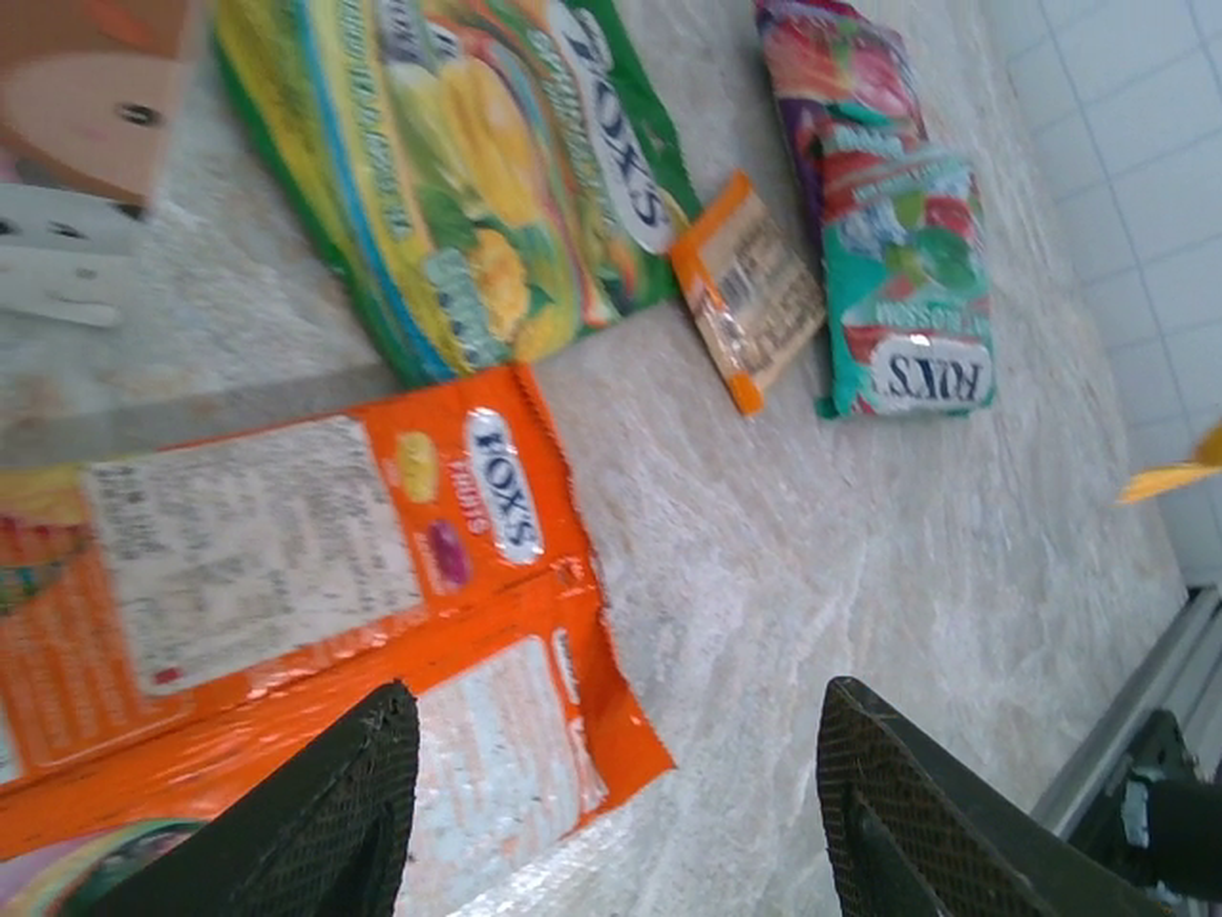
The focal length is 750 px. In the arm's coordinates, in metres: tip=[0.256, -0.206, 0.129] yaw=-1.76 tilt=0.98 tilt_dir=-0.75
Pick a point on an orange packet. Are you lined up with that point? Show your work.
Orange packet: pixel (287, 574)
Spot straight below the gripper: (314, 709)
Gap right in the picture ≈ -0.019 m
Gap up in the picture ≈ 0.029 m
Picture right, in the arm's axes = (cos(yaw), sin(yaw)) = (cos(-1.76), sin(-1.76)) = (-0.188, -0.982)
Picture up, in the arm's axes = (-sin(yaw), cos(yaw)) = (0.982, -0.188)
Move = gap right · picture right + gap up · picture up = -0.019 · (-0.188, -0.982) + 0.029 · (0.982, -0.188) = (0.032, 0.013) m
New position = tip + move = (0.256, -0.206) + (0.032, 0.013) = (0.288, -0.193) m
Distance to move = √(0.032² + 0.013²) = 0.035 m
Lined up (within 0.02 m)? 0.035 ≥ 0.02, so no
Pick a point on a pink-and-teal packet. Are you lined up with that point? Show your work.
Pink-and-teal packet: pixel (890, 230)
Spot straight below the gripper: (314, 709)
Gap right in the picture ≈ 0.226 m
Gap up in the picture ≈ 0.210 m
Picture right, in the arm's axes = (cos(yaw), sin(yaw)) = (cos(-1.76), sin(-1.76)) = (-0.188, -0.982)
Picture up, in the arm's axes = (-sin(yaw), cos(yaw)) = (0.982, -0.188)
Move = gap right · picture right + gap up · picture up = 0.226 · (-0.188, -0.982) + 0.210 · (0.982, -0.188) = (0.164, -0.261) m
New position = tip + move = (0.256, -0.206) + (0.164, -0.261) = (0.420, -0.467) m
Distance to move = √(0.164² + (-0.261)²) = 0.308 m
Lined up (within 0.02 m)? 0.308 ≥ 0.02, so no
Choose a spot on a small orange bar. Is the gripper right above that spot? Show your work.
Small orange bar: pixel (749, 287)
Spot straight below the gripper: (314, 709)
Gap right in the picture ≈ 0.151 m
Gap up in the picture ≈ 0.163 m
Picture right, in the arm's axes = (cos(yaw), sin(yaw)) = (cos(-1.76), sin(-1.76)) = (-0.188, -0.982)
Picture up, in the arm's axes = (-sin(yaw), cos(yaw)) = (0.982, -0.188)
Move = gap right · picture right + gap up · picture up = 0.151 · (-0.188, -0.982) + 0.163 · (0.982, -0.188) = (0.132, -0.179) m
New position = tip + move = (0.256, -0.206) + (0.132, -0.179) = (0.388, -0.385) m
Distance to move = √(0.132² + (-0.179)²) = 0.222 m
Lined up (within 0.02 m)? 0.222 ≥ 0.02, so no
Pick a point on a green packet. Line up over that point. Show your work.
Green packet: pixel (459, 174)
Spot straight below the gripper: (314, 709)
Gap right in the picture ≈ 0.013 m
Gap up in the picture ≈ 0.144 m
Picture right, in the arm's axes = (cos(yaw), sin(yaw)) = (cos(-1.76), sin(-1.76)) = (-0.188, -0.982)
Picture up, in the arm's axes = (-sin(yaw), cos(yaw)) = (0.982, -0.188)
Move = gap right · picture right + gap up · picture up = 0.013 · (-0.188, -0.982) + 0.144 · (0.982, -0.188) = (0.139, -0.040) m
New position = tip + move = (0.256, -0.206) + (0.139, -0.040) = (0.395, -0.246) m
Distance to move = √(0.139² + (-0.040)²) = 0.145 m
Already lined up (within 0.02 m)? 0.145 ≥ 0.02, so no
